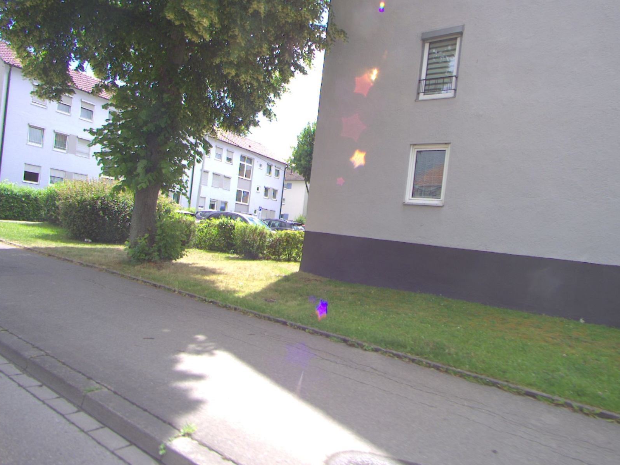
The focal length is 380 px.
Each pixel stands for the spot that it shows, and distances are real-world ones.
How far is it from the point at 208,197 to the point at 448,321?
35.5 m

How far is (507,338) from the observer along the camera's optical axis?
5.47m

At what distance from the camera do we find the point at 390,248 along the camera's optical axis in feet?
30.8

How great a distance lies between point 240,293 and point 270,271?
2.67 m

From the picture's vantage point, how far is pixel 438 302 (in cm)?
775

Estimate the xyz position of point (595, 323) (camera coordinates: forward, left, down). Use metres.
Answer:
(6.89, -5.32, 1.63)

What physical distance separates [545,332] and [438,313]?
5.47ft

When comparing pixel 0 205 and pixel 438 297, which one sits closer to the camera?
pixel 438 297

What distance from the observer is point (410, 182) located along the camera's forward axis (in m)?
9.29

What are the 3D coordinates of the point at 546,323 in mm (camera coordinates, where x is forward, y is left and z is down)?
(6369, -4065, 1507)

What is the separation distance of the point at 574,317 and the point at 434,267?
282 centimetres

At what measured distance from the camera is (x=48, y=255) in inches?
386

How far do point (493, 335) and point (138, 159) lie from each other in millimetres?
8422

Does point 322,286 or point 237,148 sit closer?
point 322,286

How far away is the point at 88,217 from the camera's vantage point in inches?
521

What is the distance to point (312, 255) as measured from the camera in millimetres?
10669

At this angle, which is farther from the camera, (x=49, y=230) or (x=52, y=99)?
(x=49, y=230)

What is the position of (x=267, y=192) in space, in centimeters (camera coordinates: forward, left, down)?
(4993, 549, -491)

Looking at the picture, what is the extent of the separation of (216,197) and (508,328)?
3657 centimetres

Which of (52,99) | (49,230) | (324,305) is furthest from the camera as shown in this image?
(49,230)

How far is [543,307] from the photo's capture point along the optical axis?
740cm

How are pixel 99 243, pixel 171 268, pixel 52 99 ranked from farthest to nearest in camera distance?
pixel 99 243, pixel 52 99, pixel 171 268

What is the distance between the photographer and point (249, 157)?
1704 inches
